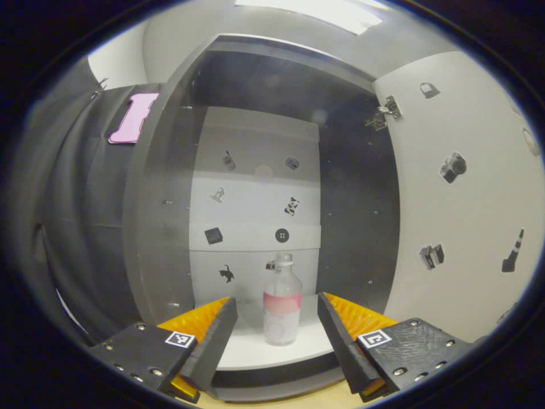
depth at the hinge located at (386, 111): 10.7 in.
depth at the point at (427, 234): 8.0 in.
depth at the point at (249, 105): 18.2 in.
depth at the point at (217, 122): 18.2 in.
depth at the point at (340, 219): 17.3 in.
